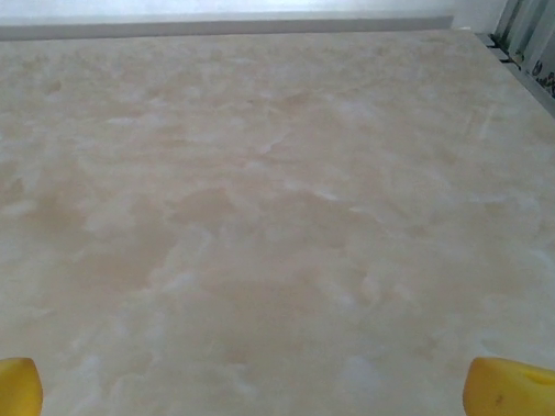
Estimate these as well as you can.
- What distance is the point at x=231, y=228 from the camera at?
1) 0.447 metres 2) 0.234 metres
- 2)
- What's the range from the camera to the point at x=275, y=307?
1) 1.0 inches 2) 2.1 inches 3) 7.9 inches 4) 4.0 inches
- 3)
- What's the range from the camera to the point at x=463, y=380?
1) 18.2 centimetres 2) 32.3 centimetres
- 1)
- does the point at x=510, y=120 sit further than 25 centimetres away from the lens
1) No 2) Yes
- 2)
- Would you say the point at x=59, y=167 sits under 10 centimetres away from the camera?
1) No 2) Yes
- 1)
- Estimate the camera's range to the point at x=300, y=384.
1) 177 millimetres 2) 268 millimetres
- 1)
